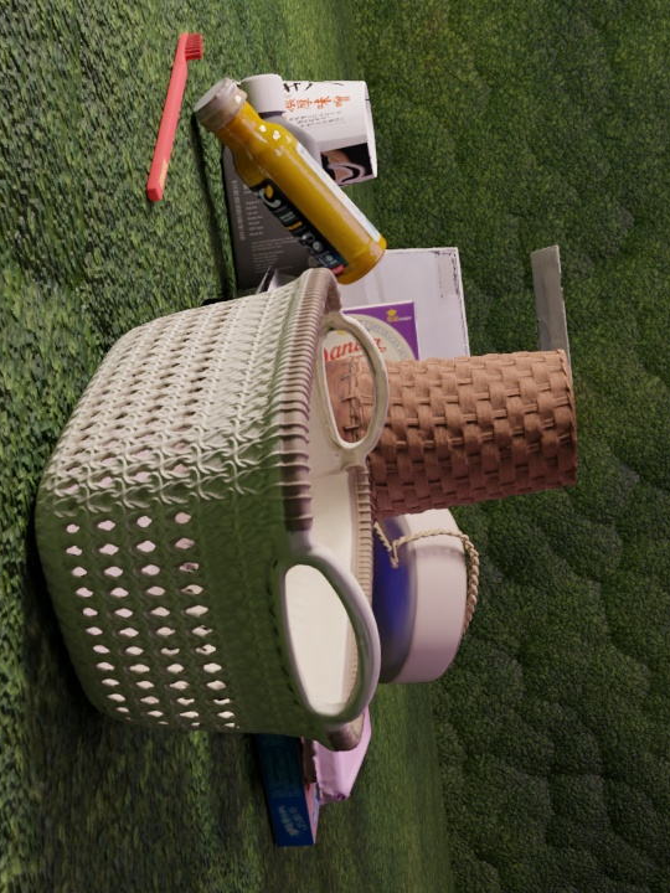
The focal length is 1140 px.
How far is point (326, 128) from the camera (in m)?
0.99
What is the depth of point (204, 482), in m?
0.49
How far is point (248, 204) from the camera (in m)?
0.95
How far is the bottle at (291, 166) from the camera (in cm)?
90.4
